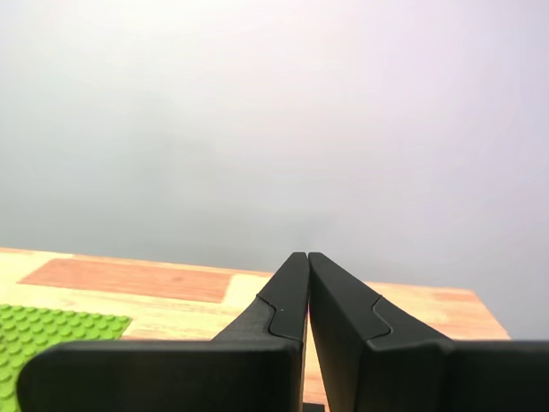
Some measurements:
what is distance of the baseplate at <40, 334> to the camera -> roughly 389 mm
what is distance of point <55, 159> to the camera -> roughly 1043 mm
what is distance of point <192, 270> to the camera -> roughly 543 mm
what is distance of point <27, 30> to the camera -> roughly 944 mm
what is distance of point <465, 326> to the camera -> roughly 447 mm
what is distance of point <158, 253> to the camera -> roughly 1120 mm
From this vantage point, how far off is point <152, 16>? -> roughly 905 mm
If you measured straight from point <55, 159> to the baseplate at <40, 334> with a ruler, what would you get? -> roughly 811 mm
